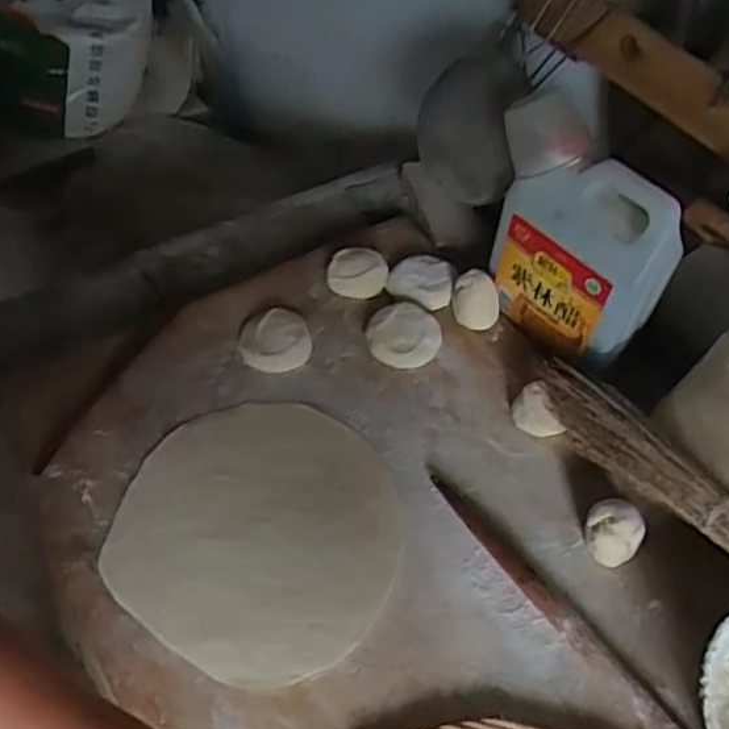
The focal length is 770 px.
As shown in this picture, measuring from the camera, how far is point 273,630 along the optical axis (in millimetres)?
588

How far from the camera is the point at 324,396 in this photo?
0.723 m

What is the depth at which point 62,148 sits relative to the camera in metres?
1.295

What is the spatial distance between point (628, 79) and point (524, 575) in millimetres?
423

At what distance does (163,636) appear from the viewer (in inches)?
22.86

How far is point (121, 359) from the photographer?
73.6 cm

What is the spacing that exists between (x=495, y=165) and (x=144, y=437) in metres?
0.408

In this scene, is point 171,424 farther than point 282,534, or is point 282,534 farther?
point 171,424

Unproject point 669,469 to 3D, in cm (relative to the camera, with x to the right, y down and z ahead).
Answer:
(24.4, 8.4, 61.7)

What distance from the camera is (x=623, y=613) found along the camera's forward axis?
24.07 inches

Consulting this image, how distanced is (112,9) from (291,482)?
1.037 meters

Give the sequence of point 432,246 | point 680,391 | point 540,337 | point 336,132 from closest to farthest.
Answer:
point 680,391 < point 540,337 < point 432,246 < point 336,132

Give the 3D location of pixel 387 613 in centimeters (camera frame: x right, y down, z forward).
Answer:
(1.8, 19.5, 60.2)

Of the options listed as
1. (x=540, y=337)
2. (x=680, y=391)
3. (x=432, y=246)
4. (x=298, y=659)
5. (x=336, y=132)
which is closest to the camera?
(x=298, y=659)

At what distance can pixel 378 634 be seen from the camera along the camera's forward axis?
591mm

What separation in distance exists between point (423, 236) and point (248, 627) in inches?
17.85

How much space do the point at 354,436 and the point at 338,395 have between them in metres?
0.048

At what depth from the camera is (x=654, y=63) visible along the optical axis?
2.054ft

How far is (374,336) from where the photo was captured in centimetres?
74.3

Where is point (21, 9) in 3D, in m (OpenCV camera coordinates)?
(-0.607, -0.628, 1.354)

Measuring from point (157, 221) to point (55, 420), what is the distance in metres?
0.718

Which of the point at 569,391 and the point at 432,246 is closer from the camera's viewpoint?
the point at 569,391

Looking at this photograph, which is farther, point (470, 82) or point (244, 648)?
point (470, 82)
